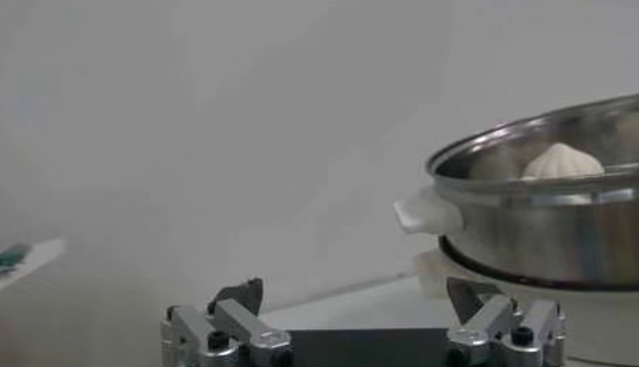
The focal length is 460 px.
Q1. Farther one, the steamer near [607, 211] or the spot at [108, 110]? Reply in plain English.
A1. Of the steamer near [607, 211] and the spot at [108, 110], the one sitting further away is the spot at [108, 110].

Q2. how far behind the spot at [550, 148], depth-wise, is the spot at [101, 7]? Give it in m. Reply in plain English.
A2. The spot at [101, 7] is farther from the camera than the spot at [550, 148] by 0.214 m.

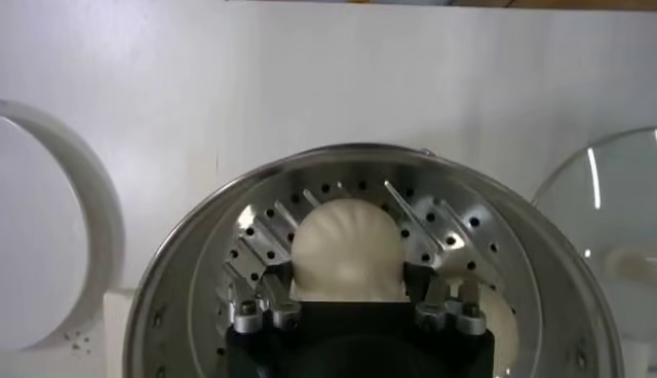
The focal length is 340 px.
Q3. Farther one, the perforated tray near [457, 220] or the spot at [49, 153]? Reply in plain English.
A3. Of the perforated tray near [457, 220] and the spot at [49, 153], the one sitting further away is the spot at [49, 153].

Q4. how far behind the spot at [291, 209], depth-wise, is the spot at [548, 38]? Give it in m. Reply in plain English.
A4. The spot at [548, 38] is farther from the camera than the spot at [291, 209] by 0.107 m.

